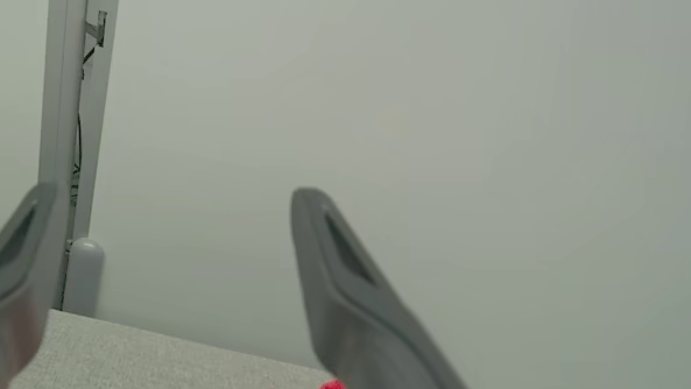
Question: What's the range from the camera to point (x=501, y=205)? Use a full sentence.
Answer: In this image, the depth of point (x=501, y=205) is roughly 62.6 centimeters.

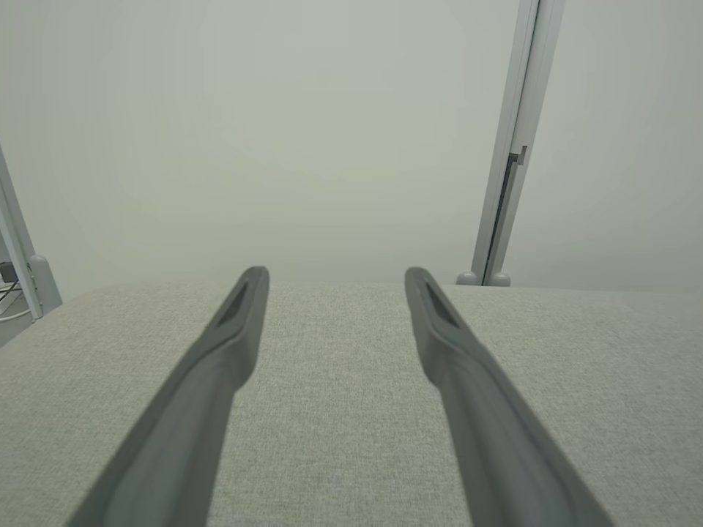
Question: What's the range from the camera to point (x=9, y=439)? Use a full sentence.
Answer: In this image, the depth of point (x=9, y=439) is roughly 24.6 centimeters.

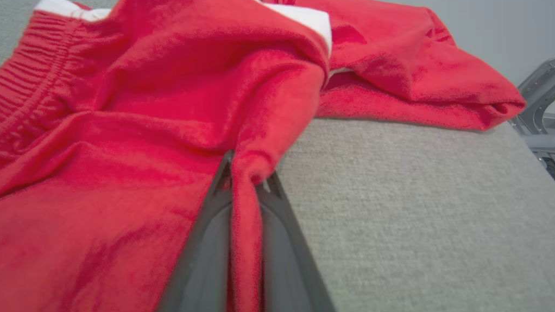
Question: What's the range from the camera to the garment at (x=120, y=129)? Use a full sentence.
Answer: In this image, the depth of the garment at (x=120, y=129) is roughly 11.6 centimeters.

